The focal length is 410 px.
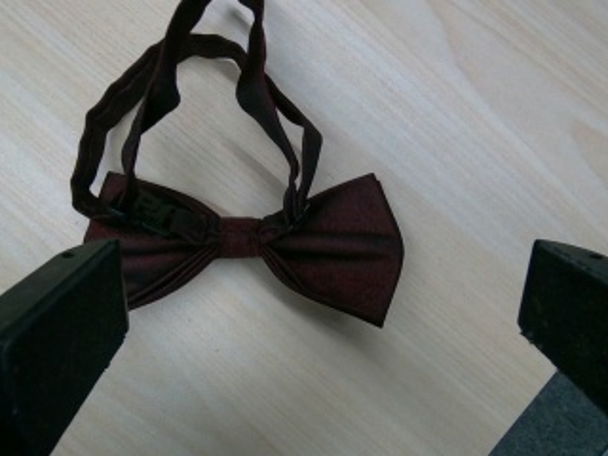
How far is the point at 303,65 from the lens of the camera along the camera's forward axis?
0.17 m

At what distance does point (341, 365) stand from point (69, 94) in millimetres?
162

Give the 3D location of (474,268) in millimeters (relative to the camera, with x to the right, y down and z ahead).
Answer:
(70, 17, 174)

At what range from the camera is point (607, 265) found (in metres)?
0.08

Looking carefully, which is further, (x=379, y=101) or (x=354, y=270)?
(x=379, y=101)

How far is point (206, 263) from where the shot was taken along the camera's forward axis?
0.511 feet

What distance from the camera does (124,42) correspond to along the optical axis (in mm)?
172

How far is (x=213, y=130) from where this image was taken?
172 millimetres

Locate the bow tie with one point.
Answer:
(265,240)

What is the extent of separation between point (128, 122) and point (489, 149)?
152mm

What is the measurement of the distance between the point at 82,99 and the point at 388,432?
189mm

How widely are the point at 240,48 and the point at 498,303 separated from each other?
151 mm

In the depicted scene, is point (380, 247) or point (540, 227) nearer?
point (380, 247)

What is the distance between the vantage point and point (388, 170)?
0.17 meters

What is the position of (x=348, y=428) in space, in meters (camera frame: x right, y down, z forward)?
(0.018, 0.082, 0.170)

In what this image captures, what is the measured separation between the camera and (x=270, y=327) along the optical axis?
0.558ft

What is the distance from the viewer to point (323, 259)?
15.6cm

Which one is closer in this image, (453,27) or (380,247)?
(380,247)
